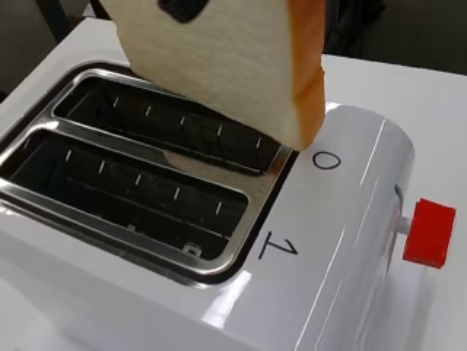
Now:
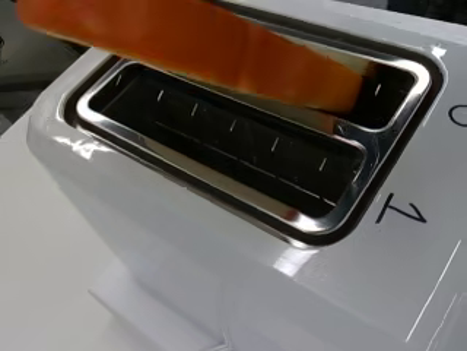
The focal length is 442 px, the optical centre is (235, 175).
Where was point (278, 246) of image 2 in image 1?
[179, 290]
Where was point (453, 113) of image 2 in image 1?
[316, 158]
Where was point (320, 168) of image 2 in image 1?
[216, 211]
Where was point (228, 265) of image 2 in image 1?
[140, 311]
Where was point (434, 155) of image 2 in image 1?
[302, 196]
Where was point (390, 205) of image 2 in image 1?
[269, 242]
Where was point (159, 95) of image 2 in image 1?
[68, 155]
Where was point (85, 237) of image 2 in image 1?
[7, 292]
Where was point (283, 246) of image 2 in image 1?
[185, 289]
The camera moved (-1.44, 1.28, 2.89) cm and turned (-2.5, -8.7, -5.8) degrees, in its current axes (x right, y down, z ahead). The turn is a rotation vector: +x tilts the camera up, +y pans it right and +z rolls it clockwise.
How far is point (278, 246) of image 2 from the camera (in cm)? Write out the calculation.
In image 1: (179, 290)
Lens distortion: small
With the camera's turn undone = (179, 290) rotated by (2.5, 8.7, 5.8) degrees = (236, 266)
Shift in x = 236 - 278 = -42 px
Pixels from centre = 236 - 235 = 1 px
Depth = (focal length × move right - pixels from centre × move ahead) / shift = (442 × (-1.44) - 1 × 2.89) / (-42) = (-636.48 - 2.89) / (-42) = -639.37 / (-42) = 15.2 cm
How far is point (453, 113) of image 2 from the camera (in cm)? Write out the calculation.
In image 1: (316, 158)
Lens distortion: small
With the camera's turn undone = (316, 158) rotated by (2.5, 8.7, 5.8) degrees = (390, 150)
Shift in x = 390 - 453 = -63 px
Pixels from centre = 390 - 235 = 155 px
Depth = (focal length × move right - pixels from centre × move ahead) / shift = (442 × (-1.44) - 155 × 2.89) / (-63) = (-636.48 - 447.95) / (-63) = -1084.43 / (-63) = 17.2 cm
